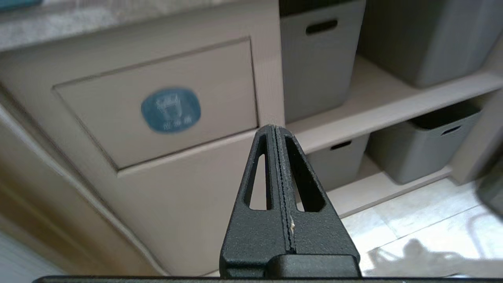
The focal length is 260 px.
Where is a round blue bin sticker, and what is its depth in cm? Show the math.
Position in the image: (170, 106)
Edge pixels: (144, 118), (199, 102)
Apparent span = sqrt((199 - 144)^2 + (118 - 102)^2) = 57 px
Real span: about 9.9 cm
Depth = focal length * real span / apparent span = 260 * 9.9 / 57 = 45.2 cm
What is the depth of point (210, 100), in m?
0.463
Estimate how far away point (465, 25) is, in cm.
64.5
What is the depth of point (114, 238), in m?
0.551
